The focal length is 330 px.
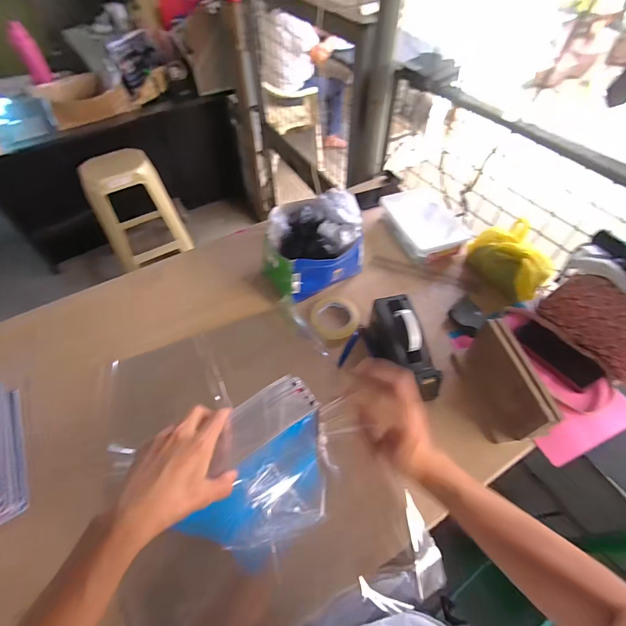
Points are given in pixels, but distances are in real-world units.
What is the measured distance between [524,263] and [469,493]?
0.586m

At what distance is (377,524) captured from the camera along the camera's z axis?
58.1 centimetres

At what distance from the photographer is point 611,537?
0.984 metres

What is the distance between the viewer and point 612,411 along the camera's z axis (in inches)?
26.67

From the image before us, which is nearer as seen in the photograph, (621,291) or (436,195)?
(621,291)

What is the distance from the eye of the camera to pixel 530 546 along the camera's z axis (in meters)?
0.333

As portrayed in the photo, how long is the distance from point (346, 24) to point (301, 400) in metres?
1.024

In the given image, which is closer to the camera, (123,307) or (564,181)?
(564,181)

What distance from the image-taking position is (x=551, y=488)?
1.095 meters

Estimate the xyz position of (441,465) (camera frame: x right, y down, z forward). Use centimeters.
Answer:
(14.7, 17.6, 38.7)

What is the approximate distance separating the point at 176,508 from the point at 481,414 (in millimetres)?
584

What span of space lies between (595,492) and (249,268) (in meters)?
1.167

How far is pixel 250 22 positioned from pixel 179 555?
2128mm

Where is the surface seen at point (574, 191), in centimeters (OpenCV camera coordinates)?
(55.2, -25.7, 73.1)

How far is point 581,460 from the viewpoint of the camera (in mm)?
1000

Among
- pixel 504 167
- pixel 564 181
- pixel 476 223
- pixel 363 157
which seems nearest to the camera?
pixel 564 181

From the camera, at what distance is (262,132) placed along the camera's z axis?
6.752 ft

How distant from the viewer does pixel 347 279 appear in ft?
2.791

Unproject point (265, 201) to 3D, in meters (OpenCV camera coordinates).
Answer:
(-0.353, -0.814, 2.432)

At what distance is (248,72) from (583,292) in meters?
1.919

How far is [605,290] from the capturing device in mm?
665

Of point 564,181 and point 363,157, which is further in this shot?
point 363,157

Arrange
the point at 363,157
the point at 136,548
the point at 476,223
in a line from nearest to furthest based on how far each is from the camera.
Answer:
the point at 136,548 < the point at 476,223 < the point at 363,157
